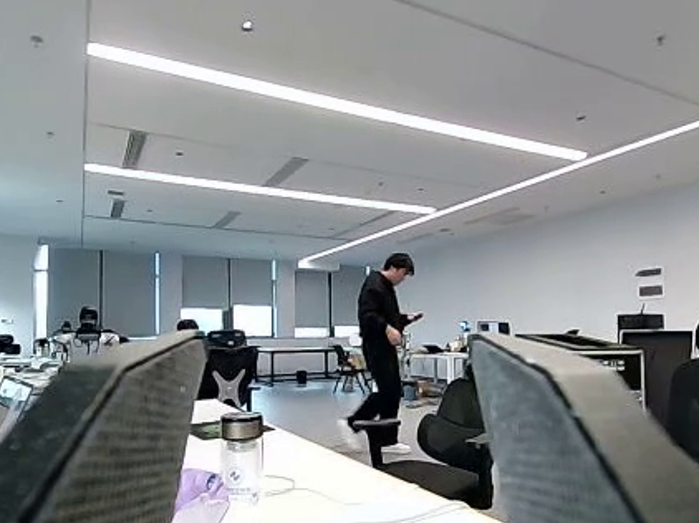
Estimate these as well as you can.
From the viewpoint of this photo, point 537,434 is 2.8 in away.
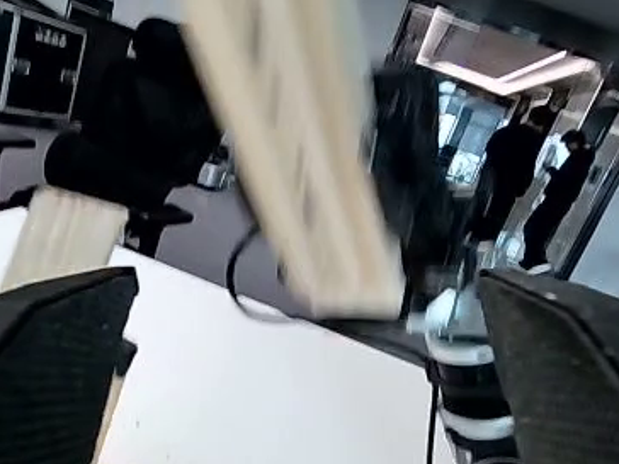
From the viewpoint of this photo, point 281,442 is 19.2 in away.
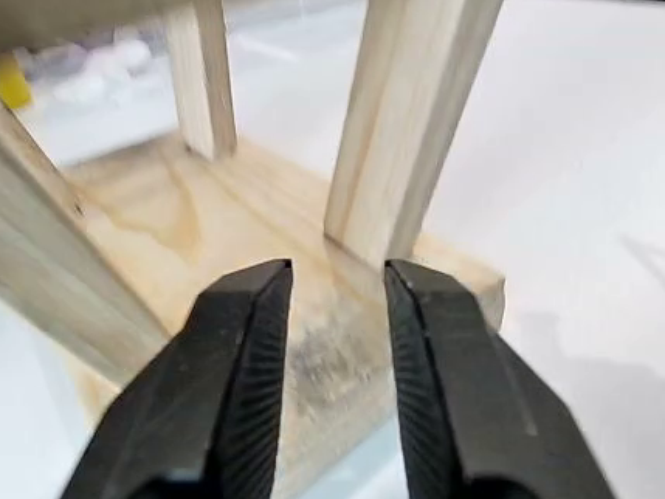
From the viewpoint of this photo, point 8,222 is 2.9 in away.
